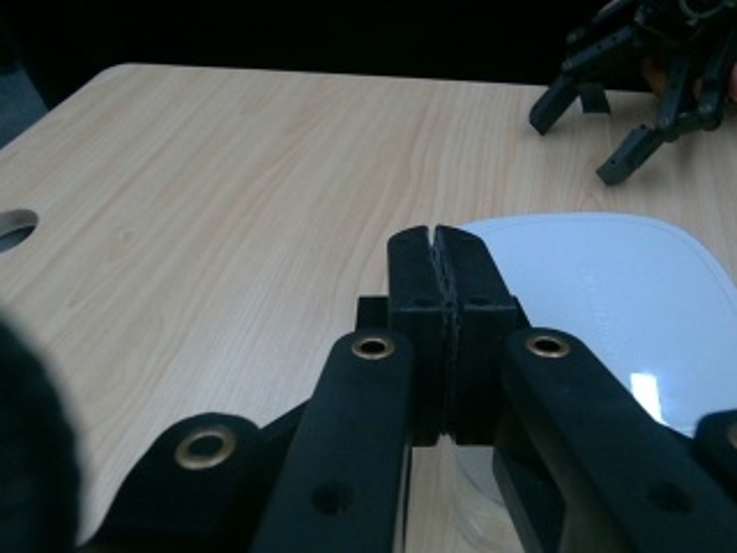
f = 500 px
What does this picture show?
A closed black gripper reaches over a light wood-grain table with a white lid on it, and another black gripper is at the upper right.
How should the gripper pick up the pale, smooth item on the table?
Gently, by its edge.
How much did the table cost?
Can't tell from the photo.
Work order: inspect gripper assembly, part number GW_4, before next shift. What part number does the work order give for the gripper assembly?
The part number is GW_4.
Is the surface at (392,351) out past 4.8 inches from the camera? Return a boolean.
False
